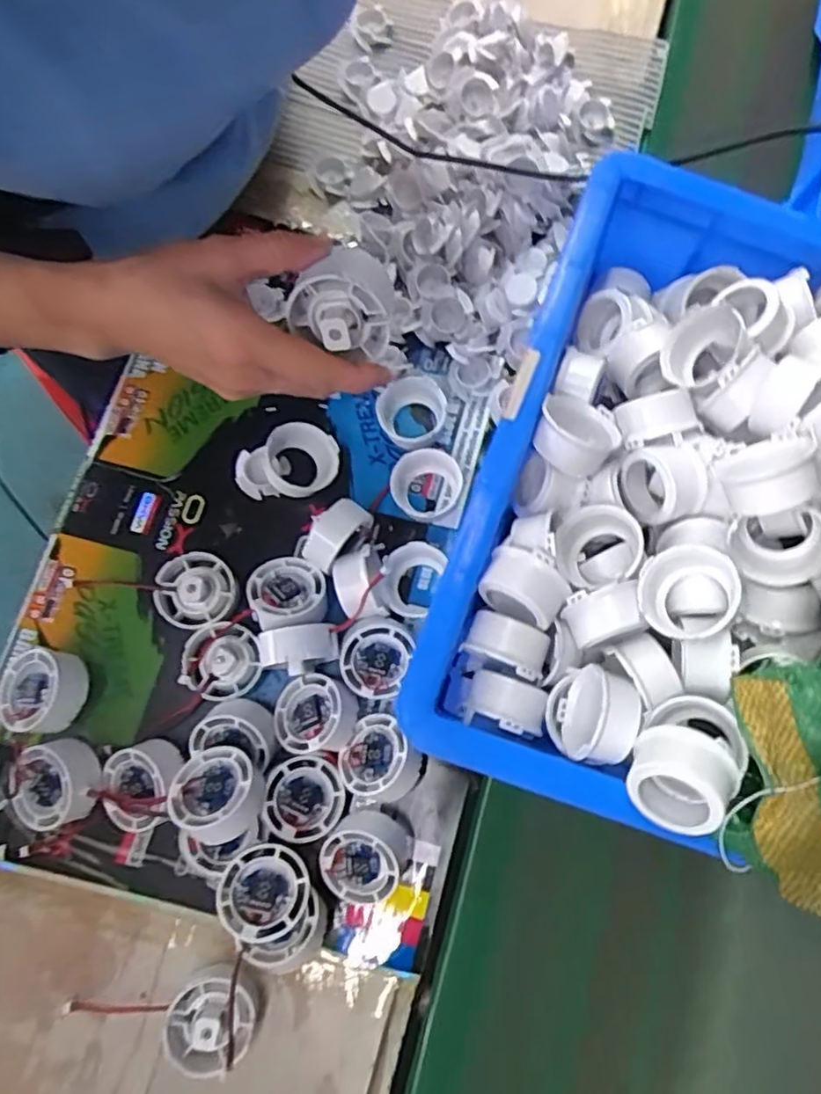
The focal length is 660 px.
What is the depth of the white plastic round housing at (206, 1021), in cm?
42.1
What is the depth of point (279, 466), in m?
0.487
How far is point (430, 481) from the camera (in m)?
0.504
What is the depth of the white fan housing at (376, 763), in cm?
45.0
